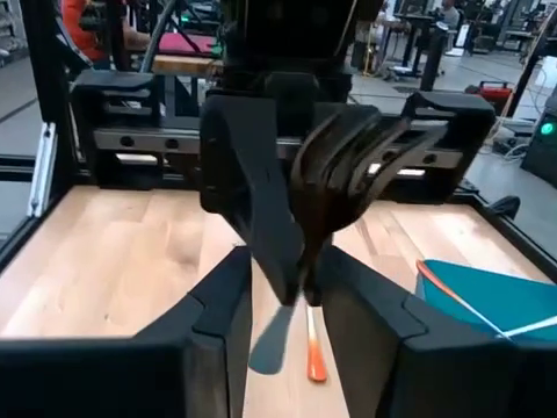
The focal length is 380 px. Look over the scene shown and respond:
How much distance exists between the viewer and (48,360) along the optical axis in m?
0.03

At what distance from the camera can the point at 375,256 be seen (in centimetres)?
55.2

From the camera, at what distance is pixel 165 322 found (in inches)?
2.55

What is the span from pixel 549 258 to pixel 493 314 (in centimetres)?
22.1

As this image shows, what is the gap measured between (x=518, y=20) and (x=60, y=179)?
5.58 meters

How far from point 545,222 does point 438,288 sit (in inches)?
105.16

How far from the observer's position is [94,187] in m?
0.64

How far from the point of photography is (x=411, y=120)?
7.09 inches

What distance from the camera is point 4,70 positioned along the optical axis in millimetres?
4745

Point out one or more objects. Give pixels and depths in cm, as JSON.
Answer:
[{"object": "orange-handled fork", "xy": [315, 350], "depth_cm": 39.0}]

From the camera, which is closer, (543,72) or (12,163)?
(12,163)

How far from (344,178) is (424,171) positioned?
0.267ft

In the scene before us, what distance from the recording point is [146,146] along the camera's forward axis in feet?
0.56

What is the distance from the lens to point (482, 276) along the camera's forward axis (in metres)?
0.43

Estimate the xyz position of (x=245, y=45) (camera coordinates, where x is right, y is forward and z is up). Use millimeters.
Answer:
(-15, 167, 72)

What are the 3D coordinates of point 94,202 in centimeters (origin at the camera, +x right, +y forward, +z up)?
(-30.1, 59.6, 1.1)

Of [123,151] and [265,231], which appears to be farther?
[123,151]
